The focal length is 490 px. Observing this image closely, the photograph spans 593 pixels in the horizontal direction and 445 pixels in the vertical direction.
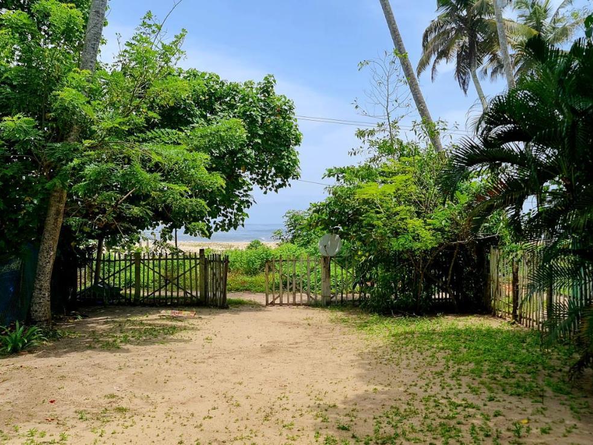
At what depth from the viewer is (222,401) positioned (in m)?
5.98

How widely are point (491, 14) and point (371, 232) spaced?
2157cm

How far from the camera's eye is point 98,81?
9318mm

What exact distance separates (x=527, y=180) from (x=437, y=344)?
11.1ft

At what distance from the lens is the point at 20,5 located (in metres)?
11.3

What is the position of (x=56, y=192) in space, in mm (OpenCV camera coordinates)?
(-4838, -603, 9674)

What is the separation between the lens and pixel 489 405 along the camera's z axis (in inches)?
220

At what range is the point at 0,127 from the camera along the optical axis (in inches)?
321

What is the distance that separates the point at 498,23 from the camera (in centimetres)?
1568

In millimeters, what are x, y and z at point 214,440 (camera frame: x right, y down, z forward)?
(-802, 2131, 4748)

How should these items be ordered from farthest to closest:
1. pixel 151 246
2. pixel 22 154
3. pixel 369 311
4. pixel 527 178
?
pixel 151 246 > pixel 369 311 > pixel 22 154 > pixel 527 178

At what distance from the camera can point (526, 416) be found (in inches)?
205

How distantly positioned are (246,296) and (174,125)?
7.33 meters

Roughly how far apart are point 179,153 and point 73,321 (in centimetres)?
550

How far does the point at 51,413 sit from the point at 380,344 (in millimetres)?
5674

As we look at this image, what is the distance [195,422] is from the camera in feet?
17.1

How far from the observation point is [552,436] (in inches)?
184

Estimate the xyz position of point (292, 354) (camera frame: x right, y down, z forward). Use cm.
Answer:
(-8, 231, 850)

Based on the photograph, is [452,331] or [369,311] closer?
[452,331]

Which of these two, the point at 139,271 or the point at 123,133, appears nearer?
the point at 123,133

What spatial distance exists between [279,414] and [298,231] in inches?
709

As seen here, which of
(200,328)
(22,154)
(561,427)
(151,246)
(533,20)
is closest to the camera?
(561,427)

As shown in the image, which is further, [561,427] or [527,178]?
[527,178]
